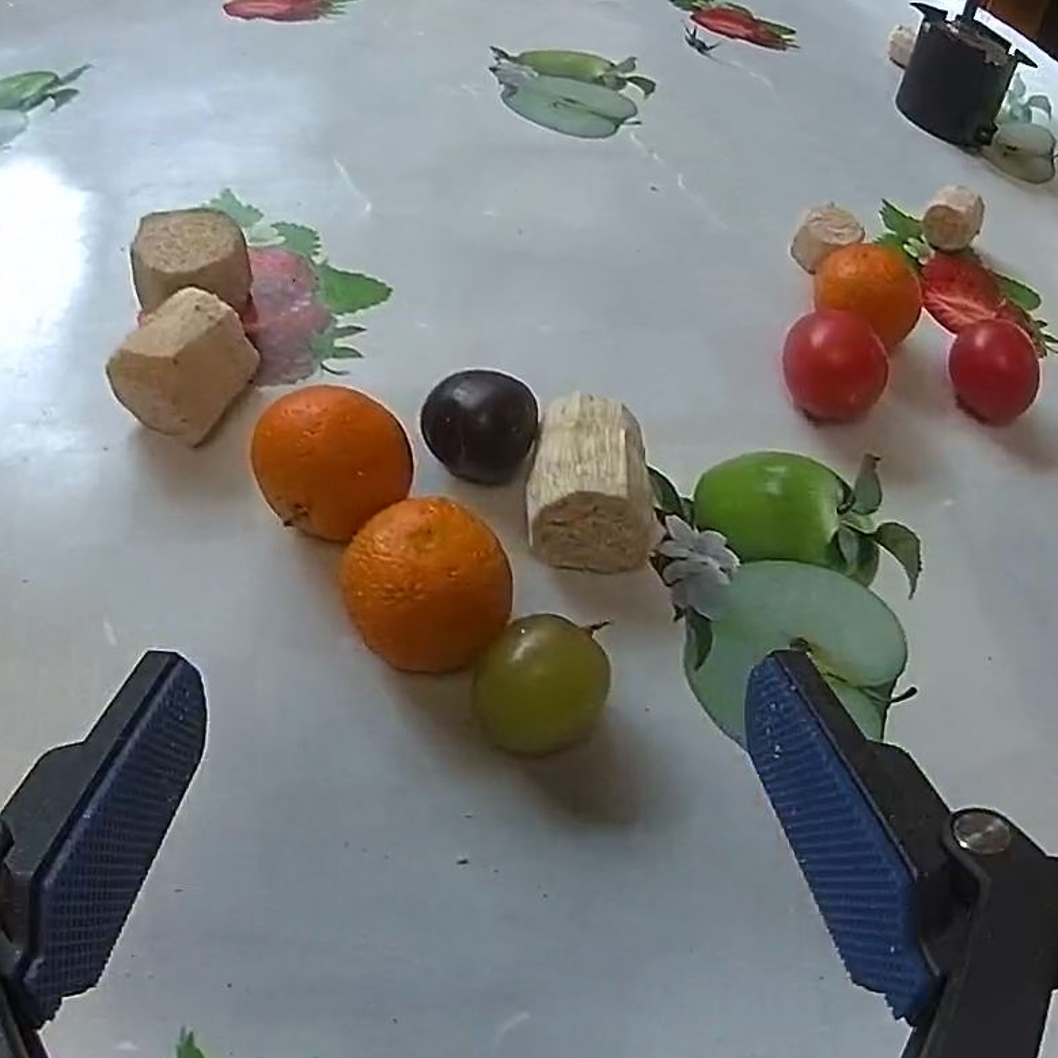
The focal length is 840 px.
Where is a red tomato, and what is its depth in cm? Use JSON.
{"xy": [835, 364], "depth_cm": 21.7}
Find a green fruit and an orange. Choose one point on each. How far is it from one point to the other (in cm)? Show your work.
Green fruit: pixel (541, 683), depth ≈ 15.2 cm
Orange: pixel (428, 586), depth ≈ 15.7 cm
Offset across the image ≈ 2.8 cm
Depth offset = 15.7 - 15.2 = 0.5 cm
Total distance = √(offset across the image² + depth offset²) = √(2.8² + 0.5²) = 2.8 cm
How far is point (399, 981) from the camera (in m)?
0.130
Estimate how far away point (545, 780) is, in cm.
15.9
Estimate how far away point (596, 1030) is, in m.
0.126
